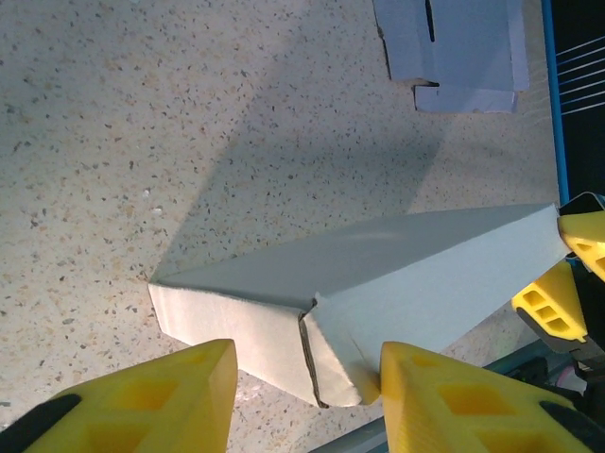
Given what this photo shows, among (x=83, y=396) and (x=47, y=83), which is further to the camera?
(x=47, y=83)

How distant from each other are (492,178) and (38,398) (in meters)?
0.47

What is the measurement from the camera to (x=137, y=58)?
0.20 m

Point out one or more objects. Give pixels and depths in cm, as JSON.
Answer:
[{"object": "paper box", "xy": [378, 274], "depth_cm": 11.1}]

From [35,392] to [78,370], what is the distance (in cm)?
1.7

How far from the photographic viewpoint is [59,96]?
175mm

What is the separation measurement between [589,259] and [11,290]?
0.941 feet

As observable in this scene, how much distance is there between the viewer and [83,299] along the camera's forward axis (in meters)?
0.17

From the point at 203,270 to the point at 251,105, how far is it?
0.377 feet

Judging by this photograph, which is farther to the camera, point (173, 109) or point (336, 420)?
point (336, 420)

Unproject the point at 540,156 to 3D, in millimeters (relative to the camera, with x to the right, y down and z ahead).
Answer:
(363, -107, 557)

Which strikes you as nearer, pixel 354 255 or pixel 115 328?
pixel 354 255

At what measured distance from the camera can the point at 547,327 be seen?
9.17 inches

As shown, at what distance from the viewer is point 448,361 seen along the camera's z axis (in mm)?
77

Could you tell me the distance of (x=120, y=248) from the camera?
0.612 feet

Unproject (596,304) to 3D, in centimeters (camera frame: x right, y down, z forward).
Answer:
(19.5, 5.2, 24.2)

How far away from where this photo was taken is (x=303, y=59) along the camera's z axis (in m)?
0.27

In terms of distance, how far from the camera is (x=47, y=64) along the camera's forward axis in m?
0.17
